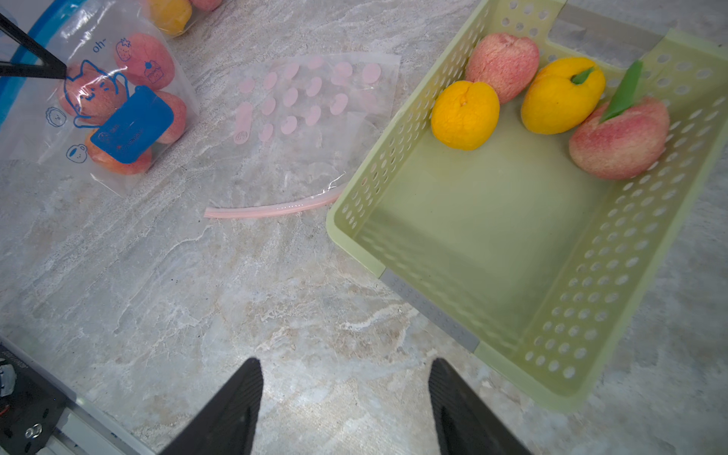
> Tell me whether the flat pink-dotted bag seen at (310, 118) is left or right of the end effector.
left
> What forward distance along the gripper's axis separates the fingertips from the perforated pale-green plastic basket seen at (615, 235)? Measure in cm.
~13.5 centimetres
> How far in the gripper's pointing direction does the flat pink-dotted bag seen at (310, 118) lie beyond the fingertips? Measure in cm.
~31.2 centimetres
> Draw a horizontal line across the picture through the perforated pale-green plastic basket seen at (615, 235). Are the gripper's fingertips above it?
no
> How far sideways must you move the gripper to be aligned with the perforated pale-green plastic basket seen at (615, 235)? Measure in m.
0.232 metres to the right
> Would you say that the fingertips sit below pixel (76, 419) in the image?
no
